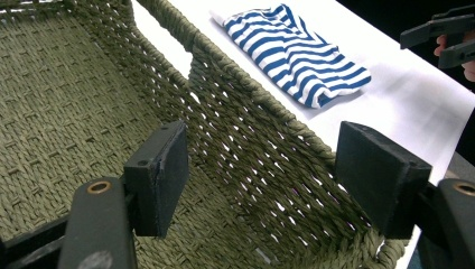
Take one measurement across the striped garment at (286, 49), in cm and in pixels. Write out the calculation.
True size ≈ 18.7 cm
Edges: (242, 13), (343, 95)
Size in the image = √((343 - 242)² + (95 - 13)²) = 130 px
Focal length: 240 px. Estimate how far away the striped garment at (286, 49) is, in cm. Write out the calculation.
Distance = focal length · true size / size in the image = 240 · 18.7 / 130 = 34.5 cm
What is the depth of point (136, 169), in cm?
6.8
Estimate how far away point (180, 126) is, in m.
0.096
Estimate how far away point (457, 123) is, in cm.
39.0
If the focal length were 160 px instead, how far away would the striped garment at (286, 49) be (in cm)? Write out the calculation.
Distance = focal length · true size / size in the image = 160 · 18.7 / 130 = 23.0 cm
